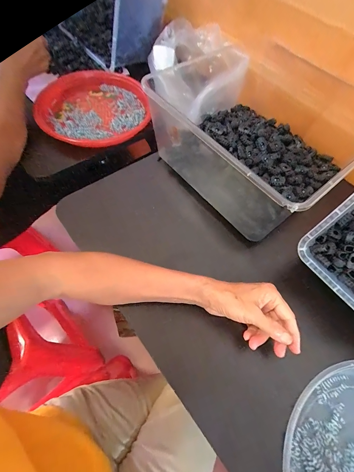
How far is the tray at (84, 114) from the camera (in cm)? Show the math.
Edges: (33, 108), (150, 108)
Real span ≈ 25.6 cm
Span in pixels = 150 − 33 = 117 px
Focal length ≈ 240 px
Depth = focal length × real span ÷ span in pixels = 240 × 25.6 ÷ 117 = 52.5 cm
